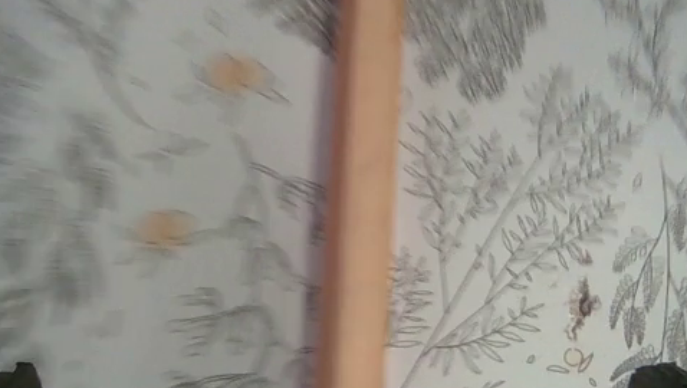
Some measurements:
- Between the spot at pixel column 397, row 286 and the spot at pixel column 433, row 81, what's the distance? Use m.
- about 0.071 metres
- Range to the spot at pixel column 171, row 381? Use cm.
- about 19.7 centimetres
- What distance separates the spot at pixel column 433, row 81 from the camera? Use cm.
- about 21.6 centimetres
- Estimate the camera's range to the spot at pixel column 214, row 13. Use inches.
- about 8.4 inches
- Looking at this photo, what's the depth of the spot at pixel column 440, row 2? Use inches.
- about 8.6 inches
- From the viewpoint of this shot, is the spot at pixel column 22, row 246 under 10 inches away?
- yes
